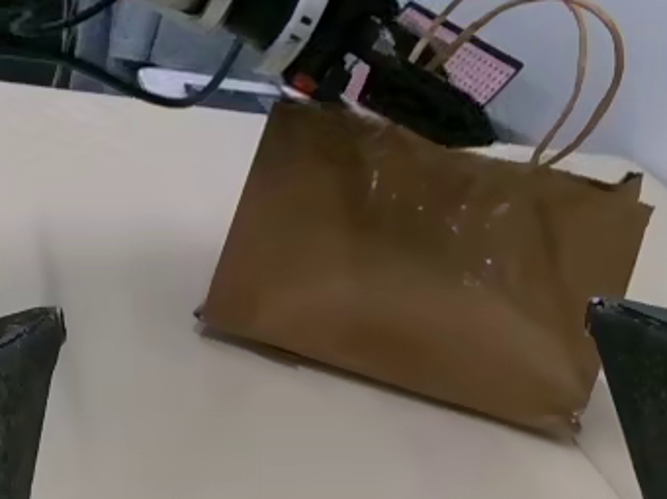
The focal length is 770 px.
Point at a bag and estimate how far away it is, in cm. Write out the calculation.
Position in the image: (407, 263)
Edge pixels: (388, 382), (461, 151)
Size in pixels = √((461 - 388)² + (382 - 151)²) = 242 px
Physical size ≈ 12.1 cm
Distance = focal length · physical size / size in pixels = 770 · 12.1 / 242 = 38.5 cm
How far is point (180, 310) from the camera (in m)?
0.416
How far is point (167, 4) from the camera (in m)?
0.329
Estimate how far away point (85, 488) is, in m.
0.294
